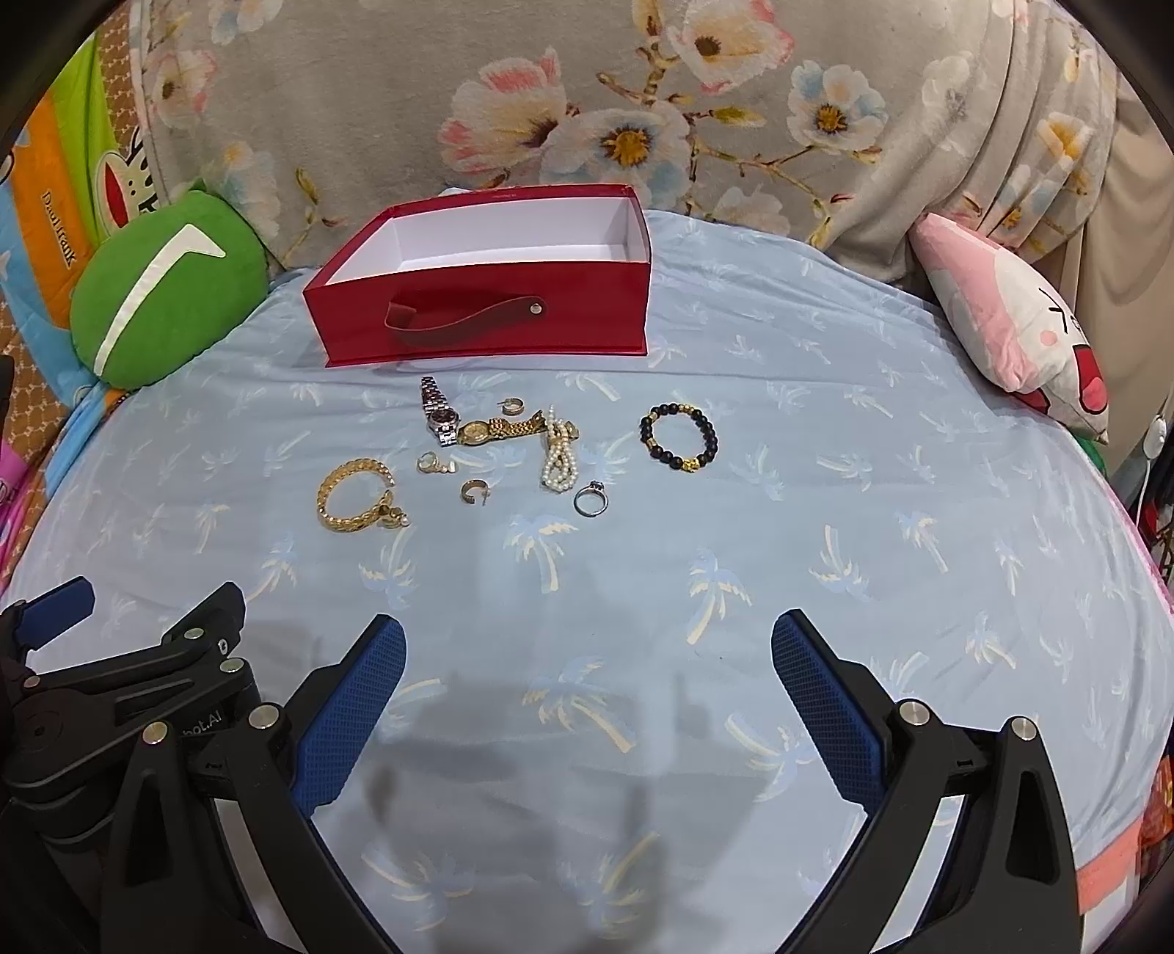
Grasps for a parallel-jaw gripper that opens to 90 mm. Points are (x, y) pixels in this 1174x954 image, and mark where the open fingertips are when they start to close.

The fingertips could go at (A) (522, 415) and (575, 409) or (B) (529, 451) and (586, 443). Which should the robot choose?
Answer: B

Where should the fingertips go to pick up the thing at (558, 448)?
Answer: [[533, 451], [583, 445]]

